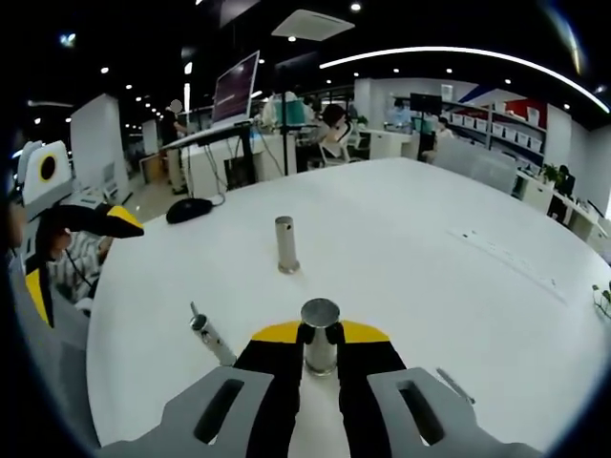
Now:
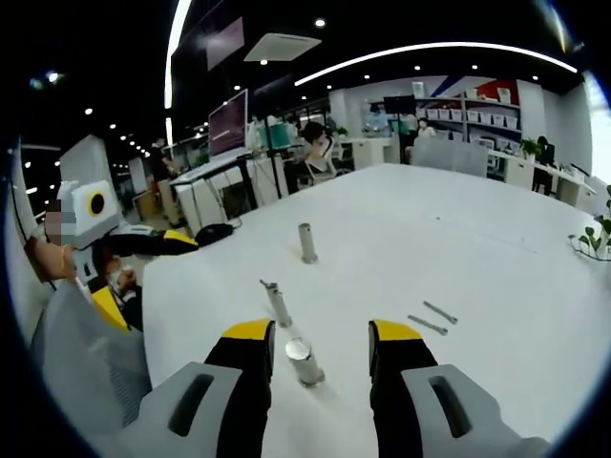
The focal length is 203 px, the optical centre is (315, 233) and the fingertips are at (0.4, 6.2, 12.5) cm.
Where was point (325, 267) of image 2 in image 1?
[305, 281]
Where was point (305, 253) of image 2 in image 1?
[283, 259]
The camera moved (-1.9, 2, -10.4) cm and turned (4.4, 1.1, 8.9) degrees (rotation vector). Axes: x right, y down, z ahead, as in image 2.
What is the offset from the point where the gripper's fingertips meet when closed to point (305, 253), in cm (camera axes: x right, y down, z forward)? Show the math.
In image 1: (283, 259)
Lens distortion: small
With the camera's turn undone = (283, 259) rotated by (-4.4, -1.1, -8.9) degrees = (284, 280)
Shift in y = 280 - 253 = 27 px
Pixels from centre = 280 - 233 = 47 px
Depth = (focal length * move down - pixels from centre * move ahead) / shift = (203 * 2 - 47 * (-10.4)) / 27 = (406 - (-488.8)) / 27 = 894.8 / 27 = 33.1 cm
Right of the camera = (x - centre x) * depth / focal length = (305 - 315) * 33.1 / 203 = -1.6 cm
Down from the camera = (y - centre y) * depth / focal length = (253 - 233) * 33.1 / 203 = 3.3 cm
From the fingertips = (right, down, depth) - fingertips = (-1.6, 3.3, 33.1) - (0.4, 6.2, 12.5) = (-2.0, -2.9, 20.6) cm
Is that point where the fingertips would close? no
